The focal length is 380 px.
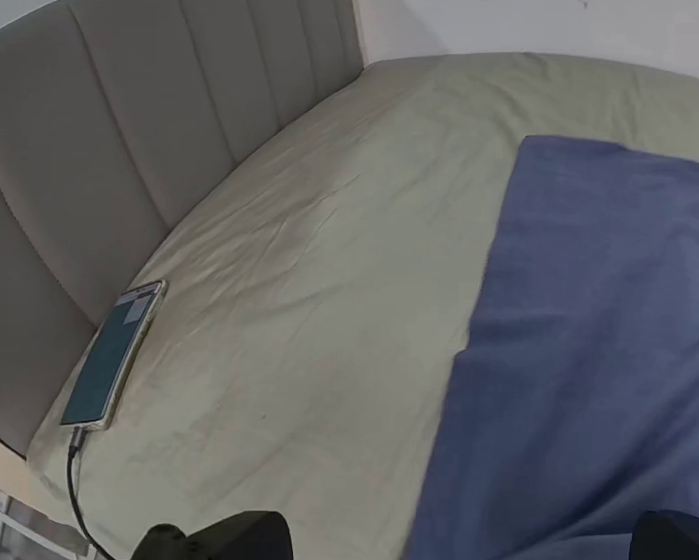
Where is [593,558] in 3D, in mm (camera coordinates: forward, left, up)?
(111, -101, -122)

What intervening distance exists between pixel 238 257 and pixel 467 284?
0.229 m

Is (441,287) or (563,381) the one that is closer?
(563,381)

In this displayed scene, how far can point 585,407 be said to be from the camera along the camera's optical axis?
17.1 cm

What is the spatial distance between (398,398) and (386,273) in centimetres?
11.3

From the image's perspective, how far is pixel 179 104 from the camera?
1.581ft

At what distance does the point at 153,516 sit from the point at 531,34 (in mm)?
1187

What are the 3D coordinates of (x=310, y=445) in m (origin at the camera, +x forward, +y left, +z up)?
(0.210, 0.026, -0.093)

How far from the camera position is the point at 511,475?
0.522ft

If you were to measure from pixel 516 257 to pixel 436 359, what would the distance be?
0.111m

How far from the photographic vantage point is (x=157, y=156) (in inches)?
18.33

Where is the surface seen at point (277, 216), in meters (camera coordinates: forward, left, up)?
(0.422, 0.080, 0.070)

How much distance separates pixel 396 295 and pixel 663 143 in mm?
432

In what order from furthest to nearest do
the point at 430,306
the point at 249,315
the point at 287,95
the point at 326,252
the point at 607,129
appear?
1. the point at 287,95
2. the point at 607,129
3. the point at 326,252
4. the point at 249,315
5. the point at 430,306

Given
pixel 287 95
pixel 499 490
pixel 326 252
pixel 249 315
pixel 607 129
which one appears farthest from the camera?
pixel 287 95

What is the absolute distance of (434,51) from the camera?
976 millimetres

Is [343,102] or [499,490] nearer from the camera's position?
[499,490]

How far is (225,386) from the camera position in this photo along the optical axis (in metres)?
0.263

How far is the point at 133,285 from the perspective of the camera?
0.428m

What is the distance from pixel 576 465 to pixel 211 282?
0.340m

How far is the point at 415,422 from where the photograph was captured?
20.0cm

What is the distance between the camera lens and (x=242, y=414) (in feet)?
0.787
